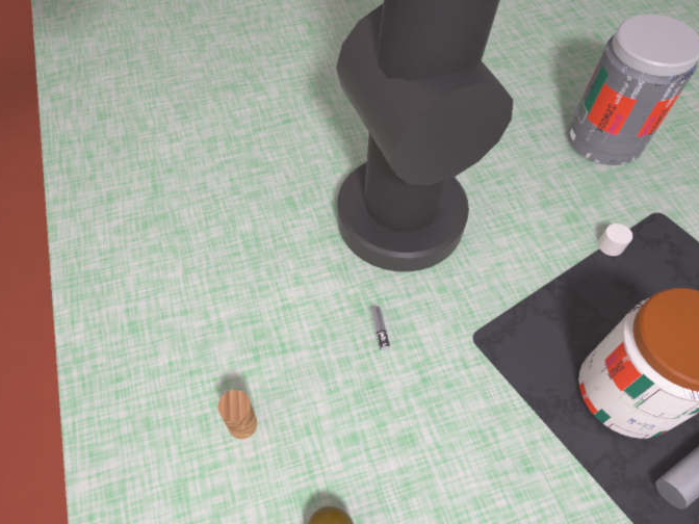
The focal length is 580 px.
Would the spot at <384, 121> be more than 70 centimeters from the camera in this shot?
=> No.
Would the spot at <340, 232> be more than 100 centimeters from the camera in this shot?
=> No.
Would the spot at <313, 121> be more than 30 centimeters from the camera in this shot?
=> Yes.
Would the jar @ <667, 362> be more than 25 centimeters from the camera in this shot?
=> Yes.
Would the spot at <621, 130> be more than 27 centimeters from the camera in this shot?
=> Yes.
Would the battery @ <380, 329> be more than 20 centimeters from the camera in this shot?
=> Yes.
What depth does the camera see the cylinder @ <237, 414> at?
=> 48.0 centimeters.
